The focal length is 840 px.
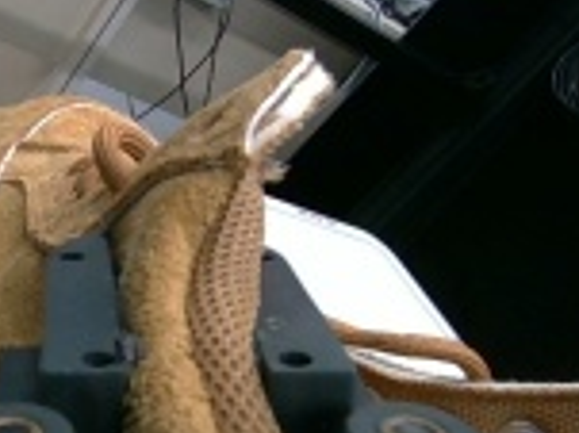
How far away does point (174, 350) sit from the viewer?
0.09 meters

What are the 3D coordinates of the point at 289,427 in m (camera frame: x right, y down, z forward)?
(0.000, 0.021, 0.085)

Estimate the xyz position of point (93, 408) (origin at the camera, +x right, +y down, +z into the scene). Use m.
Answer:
(-0.019, 0.019, 0.079)

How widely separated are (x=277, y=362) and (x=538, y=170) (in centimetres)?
138.2

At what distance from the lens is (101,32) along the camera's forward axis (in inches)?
63.83

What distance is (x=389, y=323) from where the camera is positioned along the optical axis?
0.46 metres

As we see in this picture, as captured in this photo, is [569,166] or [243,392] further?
[569,166]

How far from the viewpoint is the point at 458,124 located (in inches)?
57.06

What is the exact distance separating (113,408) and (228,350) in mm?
14

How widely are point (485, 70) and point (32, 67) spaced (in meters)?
0.90

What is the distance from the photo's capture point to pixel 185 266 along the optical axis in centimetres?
9.6

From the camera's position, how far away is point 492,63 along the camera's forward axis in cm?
143.6

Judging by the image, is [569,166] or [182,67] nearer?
[569,166]

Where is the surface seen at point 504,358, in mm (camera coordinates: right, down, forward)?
(326, 226, 1425)

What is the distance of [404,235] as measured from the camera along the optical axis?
4.953 feet

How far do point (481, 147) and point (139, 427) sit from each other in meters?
1.40

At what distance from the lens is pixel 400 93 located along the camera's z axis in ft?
4.68

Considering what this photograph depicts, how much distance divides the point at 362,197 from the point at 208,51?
1.468 feet

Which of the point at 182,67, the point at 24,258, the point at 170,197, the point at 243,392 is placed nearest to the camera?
the point at 243,392

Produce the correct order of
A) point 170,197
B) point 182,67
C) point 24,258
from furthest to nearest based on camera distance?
1. point 182,67
2. point 24,258
3. point 170,197

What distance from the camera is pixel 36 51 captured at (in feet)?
5.31

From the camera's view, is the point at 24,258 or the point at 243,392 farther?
the point at 24,258

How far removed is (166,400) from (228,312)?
0.046 ft
